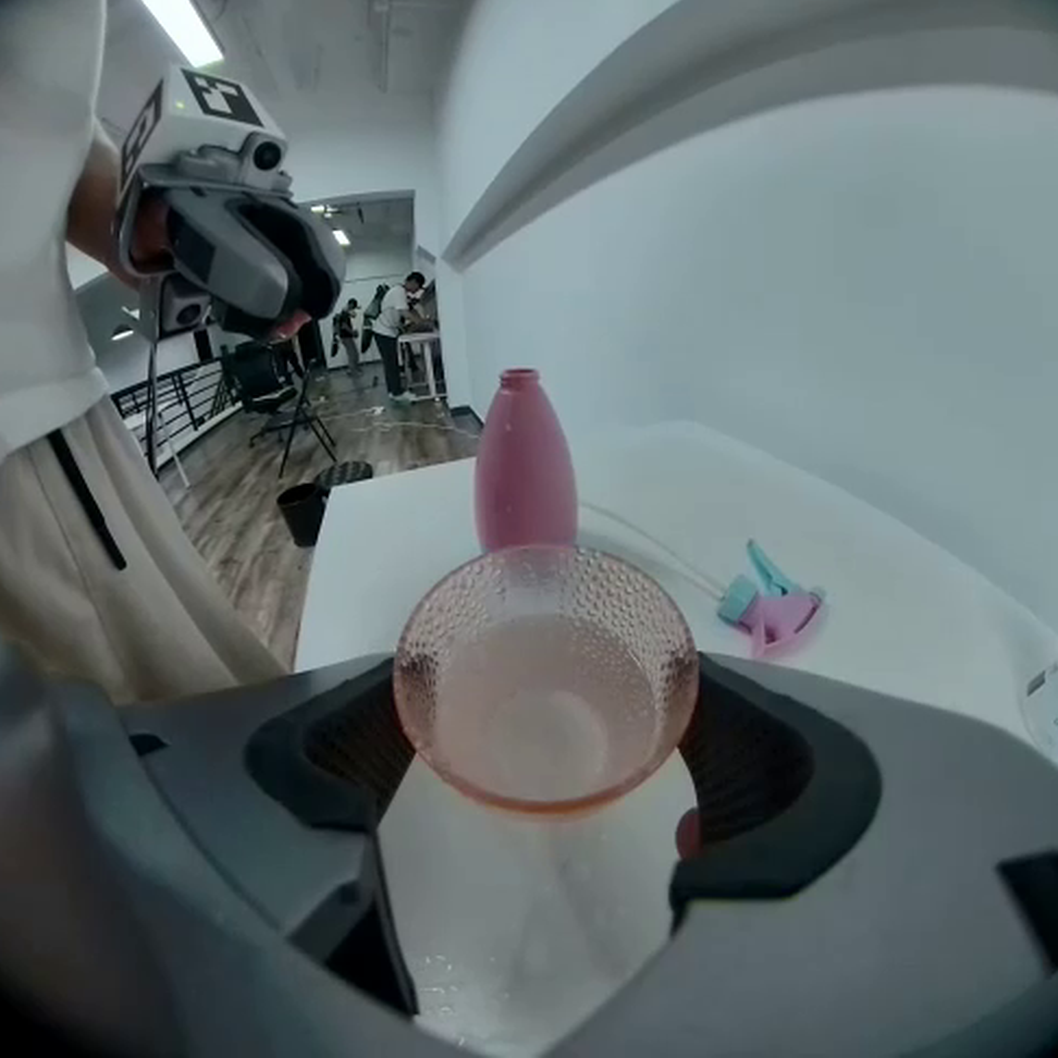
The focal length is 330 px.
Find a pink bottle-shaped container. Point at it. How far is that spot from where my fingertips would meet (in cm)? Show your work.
Where the fingertips would meet: pixel (528, 649), depth ≈ 10.7 cm
Pink bottle-shaped container: pixel (523, 466), depth ≈ 21.7 cm
Ahead = object depth - fingertip depth = 21.7 - 10.7 = 11.0 cm
Right of the fingertips ≈ -1.0 cm
Down from the fingertips ≈ -7.1 cm
Total distance = sqrt(ahead^2 + right^2 + down^2) = sqrt(11.0^2 + (-1.0)^2 + (-7.1)^2) = 13.1 cm
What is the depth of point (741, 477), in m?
0.397
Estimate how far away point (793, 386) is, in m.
0.436
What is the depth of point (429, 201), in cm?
226.3
